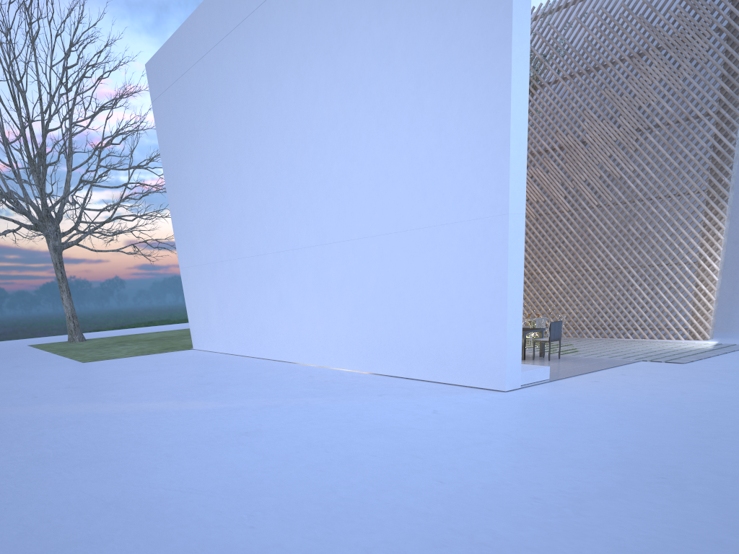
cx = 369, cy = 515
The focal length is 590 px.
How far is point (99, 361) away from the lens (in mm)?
10025

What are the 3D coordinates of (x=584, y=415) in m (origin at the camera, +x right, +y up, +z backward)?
(1.51, 0.70, -4.15)

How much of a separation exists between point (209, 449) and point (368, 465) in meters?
1.23

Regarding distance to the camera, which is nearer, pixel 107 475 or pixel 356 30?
pixel 107 475

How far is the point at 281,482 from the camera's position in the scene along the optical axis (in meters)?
3.21

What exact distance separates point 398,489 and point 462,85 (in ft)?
12.1

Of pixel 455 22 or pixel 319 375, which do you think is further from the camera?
pixel 319 375

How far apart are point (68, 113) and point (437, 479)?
1400cm

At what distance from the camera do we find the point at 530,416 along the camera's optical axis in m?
4.24

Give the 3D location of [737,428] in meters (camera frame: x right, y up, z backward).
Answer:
(2.23, 0.52, -3.59)

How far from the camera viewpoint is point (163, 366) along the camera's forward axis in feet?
28.5

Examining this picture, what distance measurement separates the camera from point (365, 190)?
5918mm

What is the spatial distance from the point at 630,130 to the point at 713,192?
134cm

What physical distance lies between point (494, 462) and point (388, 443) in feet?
2.59

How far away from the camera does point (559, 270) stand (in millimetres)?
8521

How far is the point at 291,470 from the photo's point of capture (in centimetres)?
340

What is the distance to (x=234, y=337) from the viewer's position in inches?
370

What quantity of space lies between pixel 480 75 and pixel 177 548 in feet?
14.3

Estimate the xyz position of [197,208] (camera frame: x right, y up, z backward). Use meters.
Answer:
(-2.67, 4.78, -9.22)

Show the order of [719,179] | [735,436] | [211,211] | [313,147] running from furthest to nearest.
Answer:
[211,211], [719,179], [313,147], [735,436]

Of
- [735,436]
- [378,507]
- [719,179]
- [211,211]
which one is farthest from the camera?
[211,211]

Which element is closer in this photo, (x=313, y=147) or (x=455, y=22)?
(x=455, y=22)

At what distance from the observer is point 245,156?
762cm
